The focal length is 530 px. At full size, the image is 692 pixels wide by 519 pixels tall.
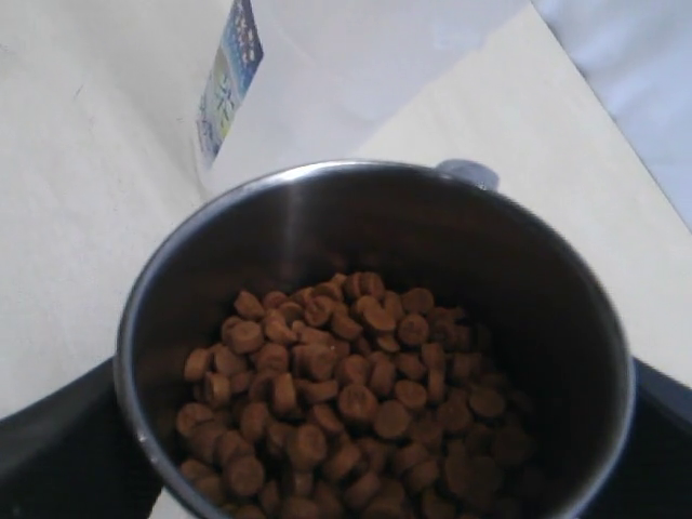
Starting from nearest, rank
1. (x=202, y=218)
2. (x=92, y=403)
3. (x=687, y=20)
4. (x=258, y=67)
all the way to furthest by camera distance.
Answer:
(x=92, y=403)
(x=202, y=218)
(x=258, y=67)
(x=687, y=20)

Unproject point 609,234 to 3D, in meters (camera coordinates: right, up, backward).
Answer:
(0.210, 0.003, -0.427)

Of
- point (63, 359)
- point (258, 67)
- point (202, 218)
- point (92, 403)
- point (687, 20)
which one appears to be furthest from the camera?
point (687, 20)

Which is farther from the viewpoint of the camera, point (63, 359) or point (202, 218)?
point (63, 359)

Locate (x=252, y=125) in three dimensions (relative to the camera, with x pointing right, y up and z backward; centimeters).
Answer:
(-3.6, 4.3, -20.7)

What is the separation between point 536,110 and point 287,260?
365mm

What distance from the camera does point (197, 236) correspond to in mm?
100

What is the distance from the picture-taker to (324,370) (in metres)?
0.091

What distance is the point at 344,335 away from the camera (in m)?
0.106

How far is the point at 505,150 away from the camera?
395mm

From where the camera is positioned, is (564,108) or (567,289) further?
(564,108)

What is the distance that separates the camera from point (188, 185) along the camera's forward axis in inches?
10.60

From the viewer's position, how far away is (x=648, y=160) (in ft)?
1.527

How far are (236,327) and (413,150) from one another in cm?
26.3

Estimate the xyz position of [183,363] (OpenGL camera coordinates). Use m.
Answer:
(-0.031, -0.024, -0.103)

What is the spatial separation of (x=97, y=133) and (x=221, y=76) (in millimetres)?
81

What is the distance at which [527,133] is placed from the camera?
1.355 feet

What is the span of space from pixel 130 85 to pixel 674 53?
387 millimetres

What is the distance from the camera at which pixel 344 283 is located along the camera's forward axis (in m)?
0.123

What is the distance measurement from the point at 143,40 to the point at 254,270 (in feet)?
0.720

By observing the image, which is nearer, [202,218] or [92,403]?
[92,403]

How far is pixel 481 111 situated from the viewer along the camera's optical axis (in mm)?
396

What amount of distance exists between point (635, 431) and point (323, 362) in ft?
0.163
